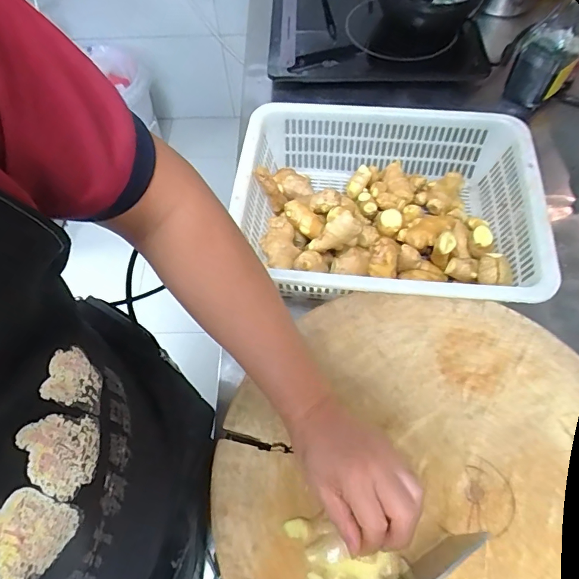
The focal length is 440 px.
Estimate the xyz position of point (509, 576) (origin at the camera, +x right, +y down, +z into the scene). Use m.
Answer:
(0.187, 0.244, 0.368)

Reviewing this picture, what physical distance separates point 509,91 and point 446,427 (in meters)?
0.571

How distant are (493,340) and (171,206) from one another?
0.349 meters

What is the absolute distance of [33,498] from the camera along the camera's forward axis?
198 mm

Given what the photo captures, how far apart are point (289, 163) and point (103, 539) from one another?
0.591 meters

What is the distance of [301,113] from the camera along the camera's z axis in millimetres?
640

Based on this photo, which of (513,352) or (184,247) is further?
(513,352)

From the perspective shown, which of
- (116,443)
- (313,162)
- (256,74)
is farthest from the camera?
(256,74)

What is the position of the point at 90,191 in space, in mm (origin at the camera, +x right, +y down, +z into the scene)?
(-124, -61, 273)

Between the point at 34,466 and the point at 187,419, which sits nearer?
the point at 34,466

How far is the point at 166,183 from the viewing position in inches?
12.31

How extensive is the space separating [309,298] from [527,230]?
28.1 cm

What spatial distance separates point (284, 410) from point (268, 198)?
1.077ft

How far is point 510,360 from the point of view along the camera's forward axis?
446mm

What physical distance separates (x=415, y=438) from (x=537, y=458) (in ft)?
0.363

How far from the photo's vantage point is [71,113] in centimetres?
25.5

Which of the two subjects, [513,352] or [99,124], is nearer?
[99,124]

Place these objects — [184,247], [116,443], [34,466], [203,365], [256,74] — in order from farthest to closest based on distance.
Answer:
[256,74]
[203,365]
[184,247]
[116,443]
[34,466]

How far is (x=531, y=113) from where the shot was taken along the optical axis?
696mm

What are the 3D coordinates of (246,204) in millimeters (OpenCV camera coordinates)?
(-60, -117, 599)

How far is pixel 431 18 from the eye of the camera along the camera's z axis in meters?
0.714

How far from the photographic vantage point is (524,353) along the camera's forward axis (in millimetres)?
447

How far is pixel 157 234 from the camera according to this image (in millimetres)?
328
